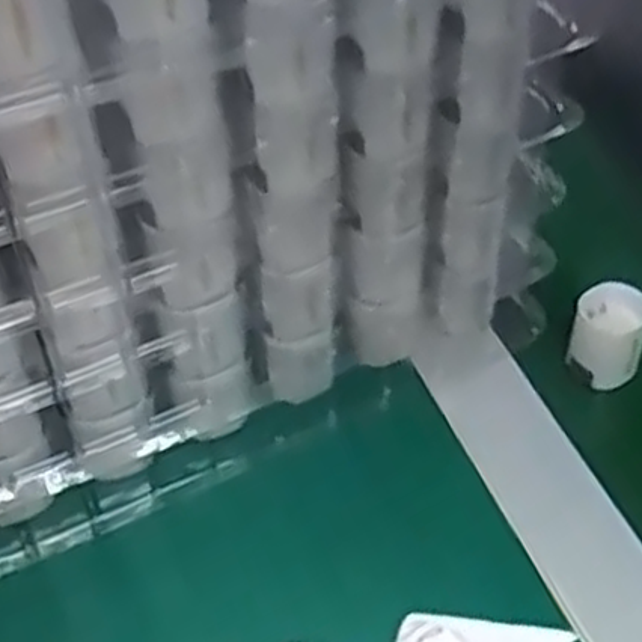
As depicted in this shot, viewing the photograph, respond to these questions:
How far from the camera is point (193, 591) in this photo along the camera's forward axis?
1.404 feet

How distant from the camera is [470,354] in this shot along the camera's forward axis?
1.494 feet

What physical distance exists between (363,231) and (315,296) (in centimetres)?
3.1

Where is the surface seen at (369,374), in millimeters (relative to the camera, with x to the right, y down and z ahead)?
(21, 22, 446)

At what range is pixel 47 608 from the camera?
1.321 ft

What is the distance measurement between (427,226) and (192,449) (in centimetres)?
12.5

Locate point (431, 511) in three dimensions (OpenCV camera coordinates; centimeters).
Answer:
(4.6, 7.9, 44.5)

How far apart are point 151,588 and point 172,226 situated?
0.15 metres

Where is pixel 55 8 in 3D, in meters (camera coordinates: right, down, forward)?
(-0.069, -0.081, 0.276)

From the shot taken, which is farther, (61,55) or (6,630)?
(6,630)

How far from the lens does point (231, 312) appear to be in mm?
388

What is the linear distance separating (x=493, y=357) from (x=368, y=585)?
0.11m

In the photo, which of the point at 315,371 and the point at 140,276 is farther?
the point at 315,371

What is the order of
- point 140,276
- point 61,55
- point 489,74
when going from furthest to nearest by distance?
point 489,74, point 140,276, point 61,55

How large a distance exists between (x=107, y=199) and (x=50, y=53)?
0.04m

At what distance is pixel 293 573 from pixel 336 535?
0.02 metres

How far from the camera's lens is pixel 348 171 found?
0.38 metres

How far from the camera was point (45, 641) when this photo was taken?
40.6 cm

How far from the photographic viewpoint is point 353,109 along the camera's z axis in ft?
1.20

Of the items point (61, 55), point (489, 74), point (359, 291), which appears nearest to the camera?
point (61, 55)

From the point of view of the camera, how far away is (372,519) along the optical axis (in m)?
0.44

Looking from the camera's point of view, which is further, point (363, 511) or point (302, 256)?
point (363, 511)

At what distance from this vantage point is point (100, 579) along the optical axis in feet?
1.33
